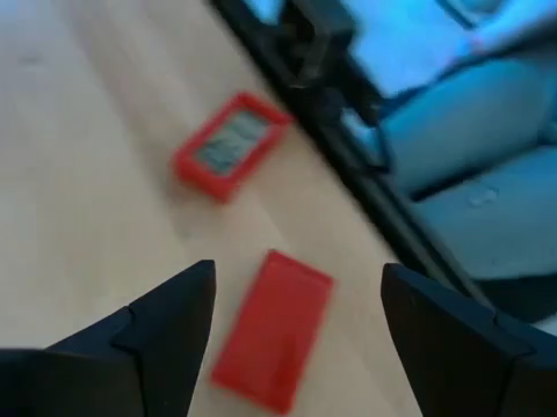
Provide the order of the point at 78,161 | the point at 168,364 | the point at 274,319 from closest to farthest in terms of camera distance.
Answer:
the point at 168,364 < the point at 274,319 < the point at 78,161

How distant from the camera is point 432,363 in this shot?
8.1 cm

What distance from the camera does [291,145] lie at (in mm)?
225

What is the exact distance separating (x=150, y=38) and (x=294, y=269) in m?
0.18

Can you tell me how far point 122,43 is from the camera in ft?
0.78

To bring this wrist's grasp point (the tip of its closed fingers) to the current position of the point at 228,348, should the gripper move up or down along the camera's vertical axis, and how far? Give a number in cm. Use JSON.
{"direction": "down", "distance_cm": 3.6}

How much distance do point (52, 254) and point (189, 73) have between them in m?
0.14

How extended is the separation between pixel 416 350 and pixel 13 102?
0.23 m

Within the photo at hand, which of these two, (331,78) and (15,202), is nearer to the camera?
(15,202)

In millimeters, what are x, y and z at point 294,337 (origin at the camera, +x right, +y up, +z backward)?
(6, -54, -157)

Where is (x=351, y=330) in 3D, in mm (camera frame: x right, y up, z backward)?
(34, -58, -178)

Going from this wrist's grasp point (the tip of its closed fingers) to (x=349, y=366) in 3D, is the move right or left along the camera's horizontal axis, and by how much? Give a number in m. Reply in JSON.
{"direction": "right", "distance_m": 0.027}

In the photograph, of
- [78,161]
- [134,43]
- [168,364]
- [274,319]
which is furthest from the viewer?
[134,43]

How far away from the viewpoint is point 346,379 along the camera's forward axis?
0.17 m

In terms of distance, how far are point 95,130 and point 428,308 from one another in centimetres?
19.1

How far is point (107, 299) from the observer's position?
0.16m

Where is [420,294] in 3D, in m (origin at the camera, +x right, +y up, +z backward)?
(0.032, -0.019, -0.085)

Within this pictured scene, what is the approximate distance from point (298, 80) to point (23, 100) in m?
0.16

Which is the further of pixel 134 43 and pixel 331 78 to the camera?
pixel 134 43

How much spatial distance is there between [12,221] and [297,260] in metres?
0.14

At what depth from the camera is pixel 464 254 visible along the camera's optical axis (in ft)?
0.71

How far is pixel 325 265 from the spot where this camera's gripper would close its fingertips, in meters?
0.09

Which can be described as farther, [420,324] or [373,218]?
[373,218]

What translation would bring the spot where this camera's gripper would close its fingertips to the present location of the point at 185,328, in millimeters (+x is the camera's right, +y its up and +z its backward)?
(-25, -5, 32)

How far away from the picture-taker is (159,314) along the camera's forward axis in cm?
7.0

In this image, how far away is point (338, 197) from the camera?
21.3 cm

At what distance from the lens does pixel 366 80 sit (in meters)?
0.20
